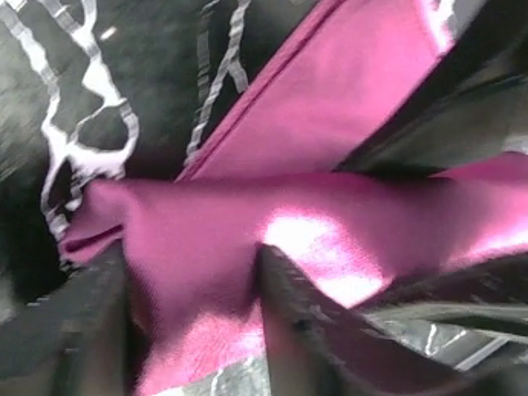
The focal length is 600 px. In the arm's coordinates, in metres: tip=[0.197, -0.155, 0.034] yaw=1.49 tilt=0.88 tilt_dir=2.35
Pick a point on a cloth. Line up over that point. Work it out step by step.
Cloth: at (262, 182)
Going straight down, the gripper lands at: (201, 257)
Gap right in the image: about 0.027 m
Gap up in the image: about 0.014 m
Image right, in the arm's axes = (cos(yaw), sin(yaw)) = (cos(1.49), sin(1.49)) = (0.081, 0.997)
Image up, in the arm's axes = (-sin(yaw), cos(yaw)) = (-0.997, 0.081)
Move = gap right * image right + gap up * image up = 0.027 * (0.081, 0.997) + 0.014 * (-0.997, 0.081) = (-0.012, 0.028) m
Target = tip + move = (0.197, -0.155) + (-0.012, 0.028) = (0.185, -0.127) m
Distance to move = sqrt((-0.012)^2 + 0.028^2) = 0.030 m
Already lined up (within 0.02 m)? 0.030 >= 0.02, so no
